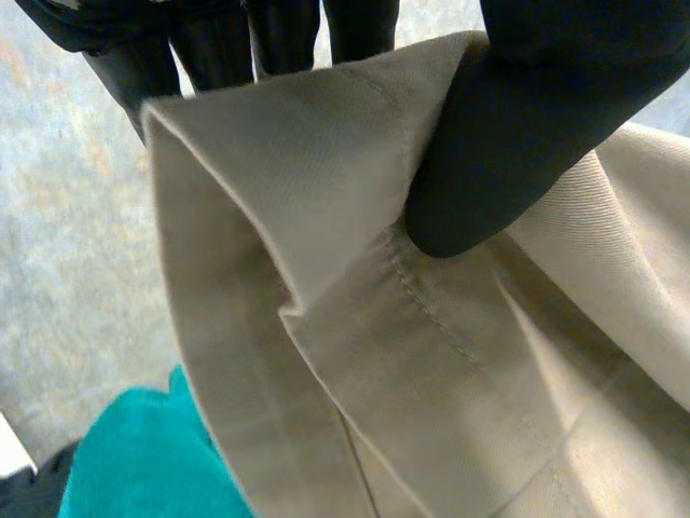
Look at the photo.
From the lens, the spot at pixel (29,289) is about fifty-nine centimetres away.
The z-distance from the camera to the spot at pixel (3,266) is fifty-seven centimetres.
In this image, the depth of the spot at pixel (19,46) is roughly fifty-four centimetres.
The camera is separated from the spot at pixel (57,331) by sixty-one centimetres.
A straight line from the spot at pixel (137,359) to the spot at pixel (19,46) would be forty-five centimetres long.
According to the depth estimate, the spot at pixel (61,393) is sixty-two centimetres from the camera.
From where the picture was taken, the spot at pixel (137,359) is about sixty-four centimetres away.
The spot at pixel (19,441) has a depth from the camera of sixty-one centimetres.
